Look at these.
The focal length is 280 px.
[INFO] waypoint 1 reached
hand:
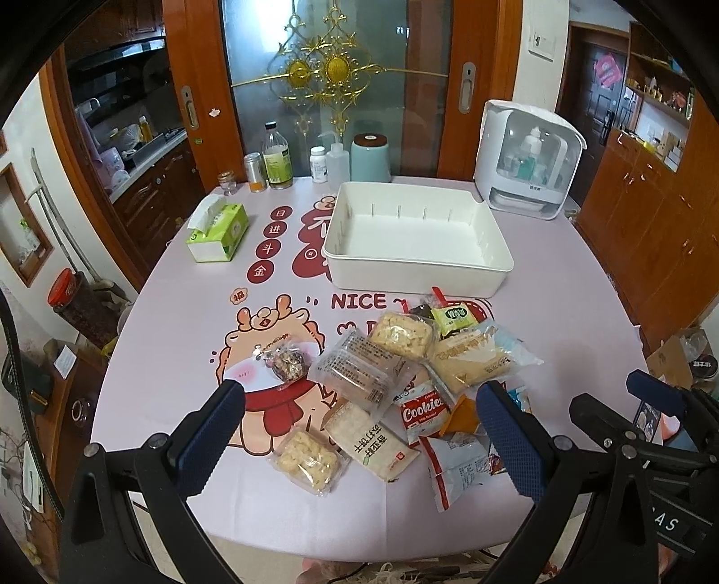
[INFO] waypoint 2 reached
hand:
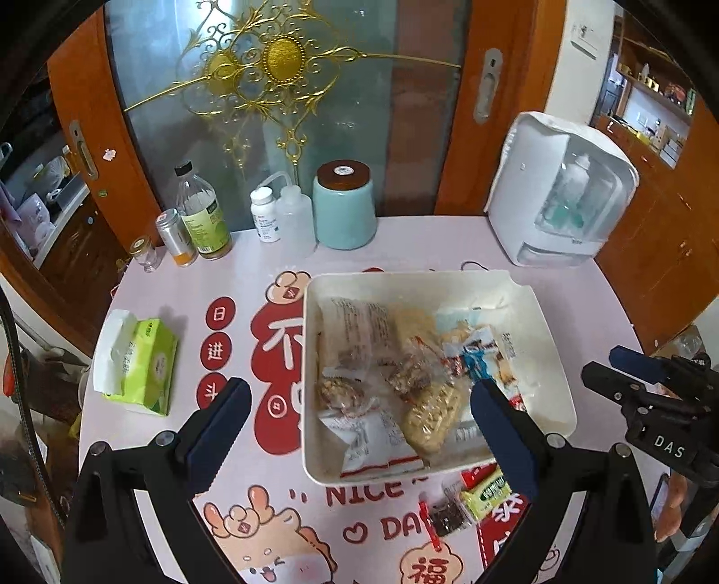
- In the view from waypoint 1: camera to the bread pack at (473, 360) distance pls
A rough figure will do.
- 35 cm.
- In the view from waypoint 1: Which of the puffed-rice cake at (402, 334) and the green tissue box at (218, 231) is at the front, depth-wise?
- The puffed-rice cake.
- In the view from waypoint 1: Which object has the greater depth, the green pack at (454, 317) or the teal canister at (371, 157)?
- The teal canister.
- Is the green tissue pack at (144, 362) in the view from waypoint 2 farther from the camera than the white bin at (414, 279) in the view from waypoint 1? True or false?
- False.
